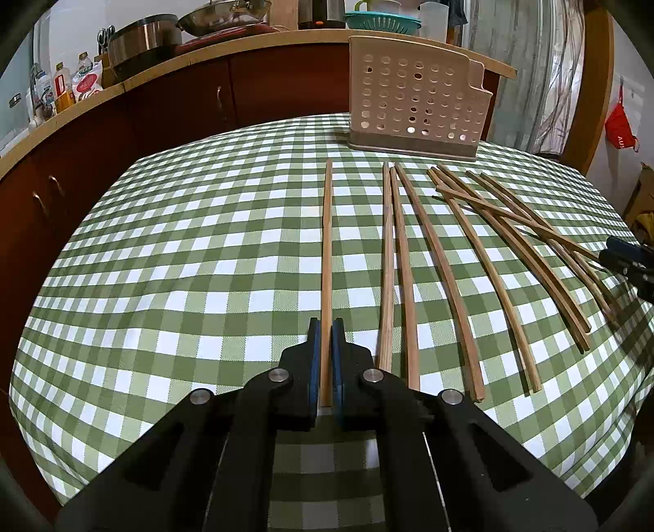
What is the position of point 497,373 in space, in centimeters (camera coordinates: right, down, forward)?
(9.6, 6.2, 10.8)

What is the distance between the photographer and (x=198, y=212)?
209 mm

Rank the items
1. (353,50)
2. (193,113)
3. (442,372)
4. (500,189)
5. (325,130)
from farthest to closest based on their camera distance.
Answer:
(193,113)
(325,130)
(500,189)
(353,50)
(442,372)

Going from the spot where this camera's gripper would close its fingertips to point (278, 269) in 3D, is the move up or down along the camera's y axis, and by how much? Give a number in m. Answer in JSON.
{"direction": "up", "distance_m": 0.031}

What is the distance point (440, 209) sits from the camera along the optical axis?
0.206 m

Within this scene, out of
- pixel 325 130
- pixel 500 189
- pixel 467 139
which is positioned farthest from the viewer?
pixel 325 130

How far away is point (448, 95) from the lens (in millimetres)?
220

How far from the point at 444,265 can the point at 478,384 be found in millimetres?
82

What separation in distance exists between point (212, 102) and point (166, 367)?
672 millimetres

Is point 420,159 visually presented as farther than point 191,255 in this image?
Yes

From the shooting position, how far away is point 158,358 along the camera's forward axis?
0.376 feet

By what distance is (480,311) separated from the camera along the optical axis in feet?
0.441

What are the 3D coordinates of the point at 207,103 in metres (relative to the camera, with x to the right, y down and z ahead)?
(-0.321, -0.431, 0.520)

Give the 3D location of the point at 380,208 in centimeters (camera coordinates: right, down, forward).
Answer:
(4.5, -4.7, 20.5)

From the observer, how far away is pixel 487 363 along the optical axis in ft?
0.371

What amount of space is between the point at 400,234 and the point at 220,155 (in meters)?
0.262

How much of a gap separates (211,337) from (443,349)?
5.08 inches

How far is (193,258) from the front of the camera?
169 mm

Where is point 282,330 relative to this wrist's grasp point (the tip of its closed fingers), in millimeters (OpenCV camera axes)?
(-24, 1, 1)

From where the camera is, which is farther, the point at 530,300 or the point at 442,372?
the point at 530,300

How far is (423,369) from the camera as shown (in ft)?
0.379

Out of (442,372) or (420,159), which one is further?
(420,159)

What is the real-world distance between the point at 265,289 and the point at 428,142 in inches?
10.45

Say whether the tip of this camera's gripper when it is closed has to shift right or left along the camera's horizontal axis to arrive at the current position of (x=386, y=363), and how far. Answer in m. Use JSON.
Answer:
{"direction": "right", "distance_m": 0.030}

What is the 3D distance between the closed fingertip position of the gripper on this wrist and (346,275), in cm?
4.0

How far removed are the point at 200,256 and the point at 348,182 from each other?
5.90 inches

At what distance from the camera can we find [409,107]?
239 mm
